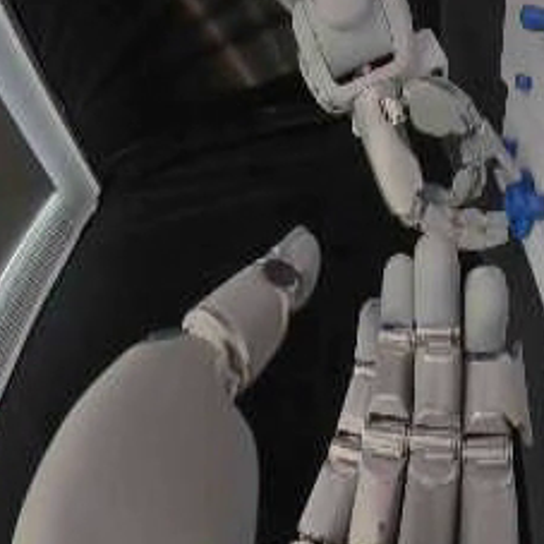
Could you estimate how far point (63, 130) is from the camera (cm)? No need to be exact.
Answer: approx. 146cm
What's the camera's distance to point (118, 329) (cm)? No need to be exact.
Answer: approx. 104cm
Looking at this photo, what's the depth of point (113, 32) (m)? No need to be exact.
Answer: approx. 1.19m
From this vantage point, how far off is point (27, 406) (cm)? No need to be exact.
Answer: approx. 100cm
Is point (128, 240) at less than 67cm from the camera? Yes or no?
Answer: no
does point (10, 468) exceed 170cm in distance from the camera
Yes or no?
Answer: no
